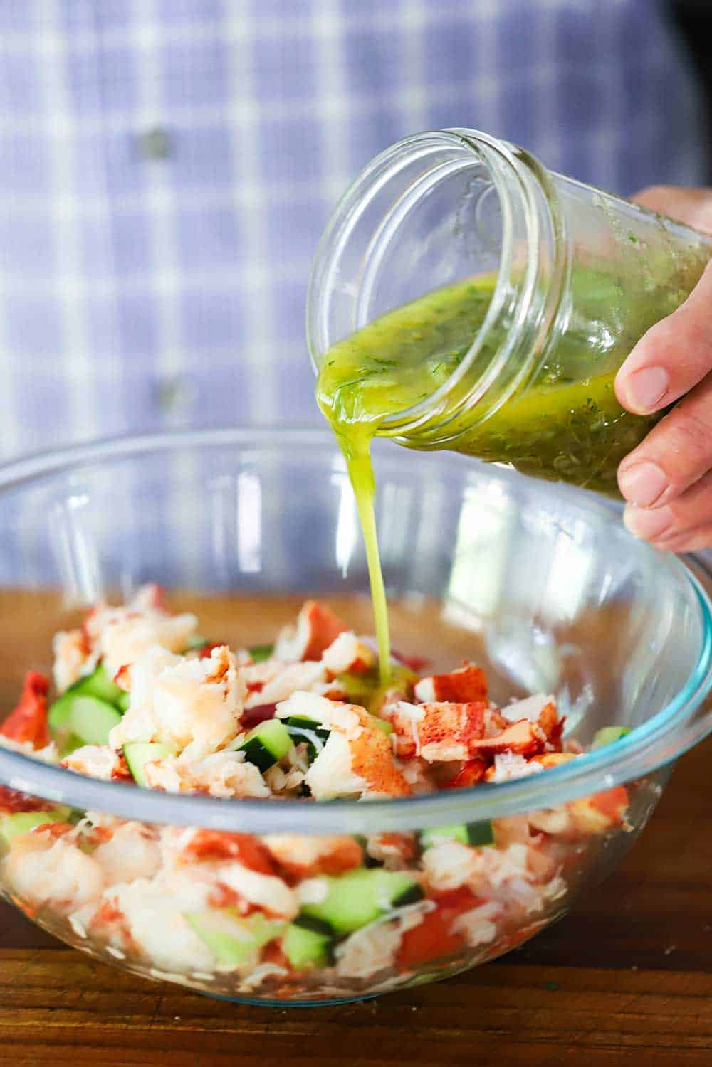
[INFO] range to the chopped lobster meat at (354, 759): 392mm
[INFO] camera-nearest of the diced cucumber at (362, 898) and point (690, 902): The diced cucumber at (362, 898)
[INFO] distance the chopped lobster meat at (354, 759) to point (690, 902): 111mm
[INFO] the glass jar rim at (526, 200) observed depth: 404mm
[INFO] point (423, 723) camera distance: 418mm
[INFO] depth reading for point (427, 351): 448mm
